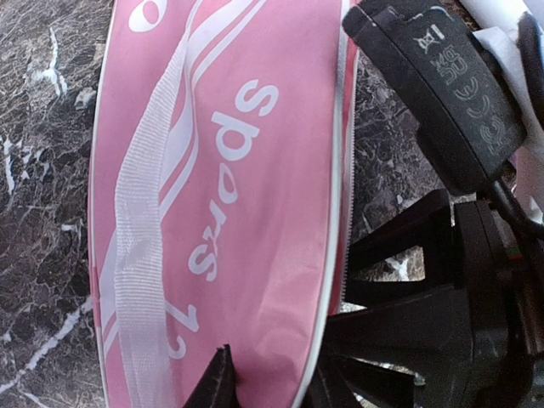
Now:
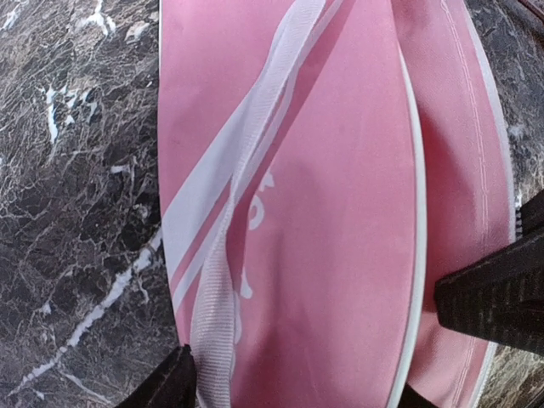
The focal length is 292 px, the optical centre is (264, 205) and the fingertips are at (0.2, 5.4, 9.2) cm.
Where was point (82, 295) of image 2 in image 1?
[39, 328]
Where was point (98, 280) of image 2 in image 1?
[52, 316]
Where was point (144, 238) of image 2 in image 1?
[89, 287]
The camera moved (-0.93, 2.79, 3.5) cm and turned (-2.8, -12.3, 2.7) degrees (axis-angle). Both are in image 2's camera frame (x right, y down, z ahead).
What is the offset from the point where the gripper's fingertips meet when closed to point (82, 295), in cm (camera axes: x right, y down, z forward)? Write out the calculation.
Same point in image 1: (39, 328)
Lens distortion: too large to triangulate
Depth ≈ 12.7 cm
Right of the camera ≈ -9.5 cm
Down from the camera ≈ 4.7 cm
From the fingertips = (right, down, depth) − fingertips = (-9.5, 4.7, 12.7) − (0.2, 5.4, 9.2) = (-9.7, -0.7, 3.5) cm
Between the fingers? no
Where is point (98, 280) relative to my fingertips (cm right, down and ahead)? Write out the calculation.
Same point in image 1: (52, 316)
Lens distortion: too large to triangulate
Depth ≈ 12.7 cm
Right of the camera ≈ -8.4 cm
Down from the camera ≈ 3.8 cm
From the fingertips = (right, down, depth) − fingertips = (-8.4, 3.8, 12.7) − (0.2, 5.4, 9.2) = (-8.6, -1.6, 3.5) cm
Between the fingers? no
